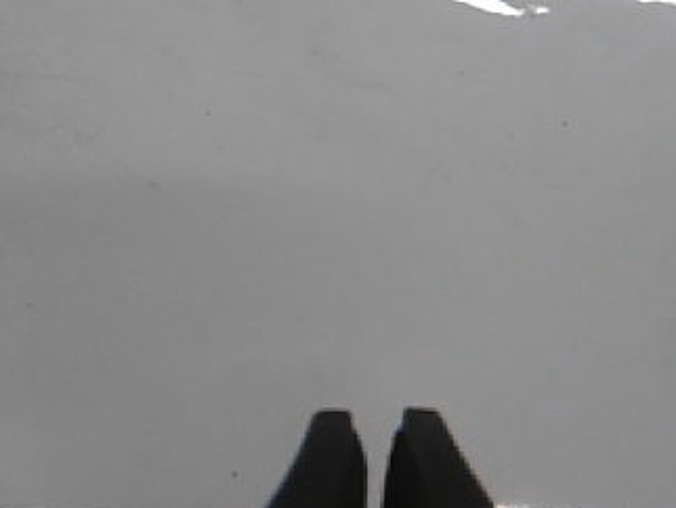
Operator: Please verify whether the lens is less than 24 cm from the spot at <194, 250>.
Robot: yes
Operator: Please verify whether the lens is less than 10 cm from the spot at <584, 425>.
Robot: no
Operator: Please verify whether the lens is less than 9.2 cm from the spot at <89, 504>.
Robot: no
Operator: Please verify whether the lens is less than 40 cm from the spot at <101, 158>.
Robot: yes
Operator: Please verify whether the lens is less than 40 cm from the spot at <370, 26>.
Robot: yes
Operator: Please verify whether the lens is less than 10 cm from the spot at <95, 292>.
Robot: no
